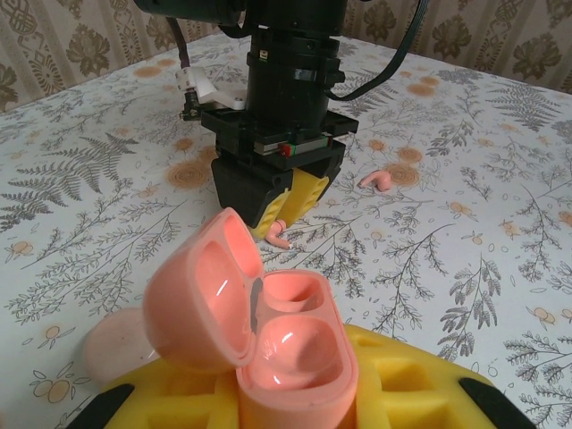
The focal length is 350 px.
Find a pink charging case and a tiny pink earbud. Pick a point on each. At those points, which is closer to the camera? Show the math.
Pink charging case: pixel (290, 326), depth ≈ 7.3 cm
Tiny pink earbud: pixel (380, 178), depth ≈ 34.4 cm
Compare the depths: 7.3 < 34.4
Closer to the camera: pink charging case
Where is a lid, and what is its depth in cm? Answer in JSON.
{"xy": [181, 316], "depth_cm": 5.4}
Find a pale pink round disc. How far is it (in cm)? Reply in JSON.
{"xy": [118, 349], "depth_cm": 20.7}
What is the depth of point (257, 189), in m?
0.232
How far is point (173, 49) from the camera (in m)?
0.589
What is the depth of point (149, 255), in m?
0.281
